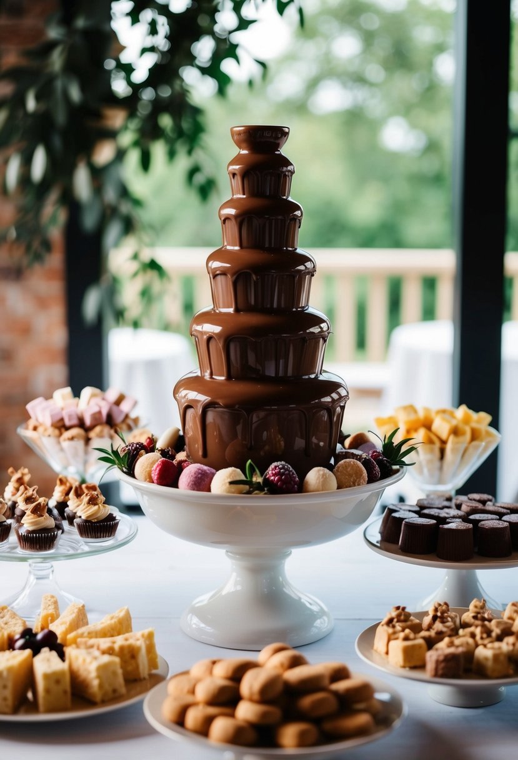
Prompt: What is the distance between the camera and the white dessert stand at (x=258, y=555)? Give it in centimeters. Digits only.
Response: 170.9

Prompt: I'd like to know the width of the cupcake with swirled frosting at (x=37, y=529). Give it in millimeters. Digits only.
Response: 59

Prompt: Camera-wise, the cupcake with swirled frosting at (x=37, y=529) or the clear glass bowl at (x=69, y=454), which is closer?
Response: cupcake with swirled frosting

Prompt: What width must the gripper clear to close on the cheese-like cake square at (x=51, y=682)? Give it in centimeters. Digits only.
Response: 4.0

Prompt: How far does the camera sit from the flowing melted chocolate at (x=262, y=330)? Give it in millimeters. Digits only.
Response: 1695

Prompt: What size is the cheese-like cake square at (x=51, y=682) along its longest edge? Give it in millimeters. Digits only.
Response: 69

